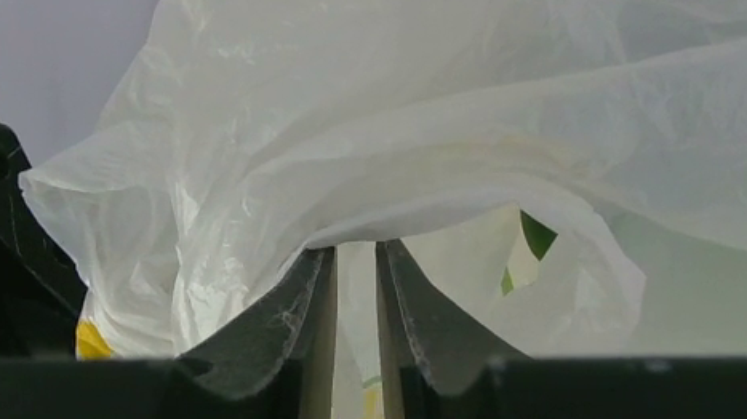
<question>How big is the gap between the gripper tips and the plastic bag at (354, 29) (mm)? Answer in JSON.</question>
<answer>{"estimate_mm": 72}</answer>
